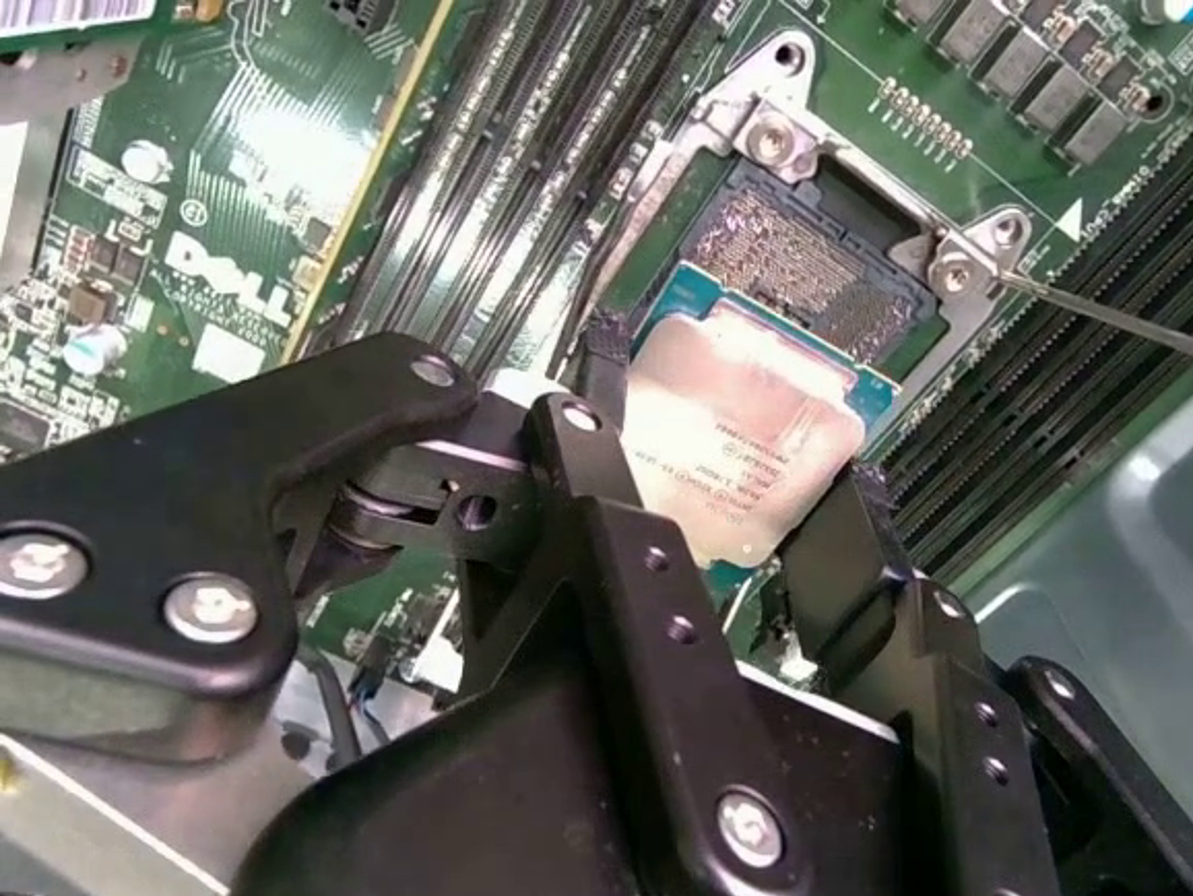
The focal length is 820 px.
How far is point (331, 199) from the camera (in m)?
0.162
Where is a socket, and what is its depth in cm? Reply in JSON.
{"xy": [816, 246], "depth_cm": 16.3}
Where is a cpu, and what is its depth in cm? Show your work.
Location: (752, 440)
Edges: (627, 372), (825, 492)
Span in pixels = √((825 - 627)² + (492 - 372)²) = 232 px
Real span ≈ 4.2 cm
Depth = focal length · real span / span in pixels = 820 · 4.2 / 232 = 14.8 cm
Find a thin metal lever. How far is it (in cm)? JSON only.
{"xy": [1171, 339], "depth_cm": 12.4}
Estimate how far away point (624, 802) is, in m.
0.065
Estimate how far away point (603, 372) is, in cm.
12.9
